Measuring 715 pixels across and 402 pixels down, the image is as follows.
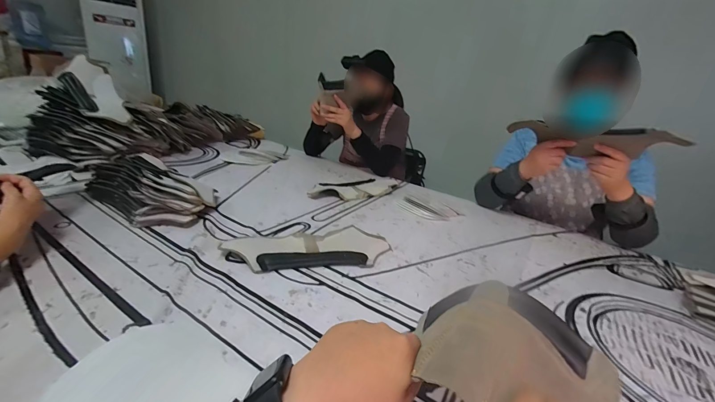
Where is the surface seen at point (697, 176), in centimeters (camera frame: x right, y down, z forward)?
(178.7, -12.8, 170.4)

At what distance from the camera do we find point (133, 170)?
2.724 feet

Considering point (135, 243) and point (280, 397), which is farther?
point (135, 243)

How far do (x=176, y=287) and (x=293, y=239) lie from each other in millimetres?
258

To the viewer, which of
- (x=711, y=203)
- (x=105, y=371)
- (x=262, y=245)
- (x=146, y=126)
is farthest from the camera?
(x=711, y=203)

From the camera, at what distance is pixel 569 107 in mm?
1014

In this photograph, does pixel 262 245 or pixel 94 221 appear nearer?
pixel 262 245

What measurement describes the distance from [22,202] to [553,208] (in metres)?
1.351

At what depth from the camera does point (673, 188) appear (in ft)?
5.924

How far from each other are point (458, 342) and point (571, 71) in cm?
105.9

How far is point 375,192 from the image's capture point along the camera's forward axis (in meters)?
1.134

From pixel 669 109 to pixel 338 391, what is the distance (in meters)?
2.395

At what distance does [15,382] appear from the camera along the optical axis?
38.5cm

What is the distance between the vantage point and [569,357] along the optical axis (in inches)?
10.88

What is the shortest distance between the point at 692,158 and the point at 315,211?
2038mm

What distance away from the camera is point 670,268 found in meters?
0.857

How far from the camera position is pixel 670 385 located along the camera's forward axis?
1.645 ft

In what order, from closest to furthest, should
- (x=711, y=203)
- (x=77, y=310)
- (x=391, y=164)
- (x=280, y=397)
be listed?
(x=280, y=397)
(x=77, y=310)
(x=391, y=164)
(x=711, y=203)

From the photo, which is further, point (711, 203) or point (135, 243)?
point (711, 203)

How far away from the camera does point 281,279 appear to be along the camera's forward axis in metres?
0.634

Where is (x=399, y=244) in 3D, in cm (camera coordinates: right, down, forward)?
(10.4, 10.9, 80.9)

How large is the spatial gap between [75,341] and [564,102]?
1292 millimetres

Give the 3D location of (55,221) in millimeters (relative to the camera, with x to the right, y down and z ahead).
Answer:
(-664, 46, 714)
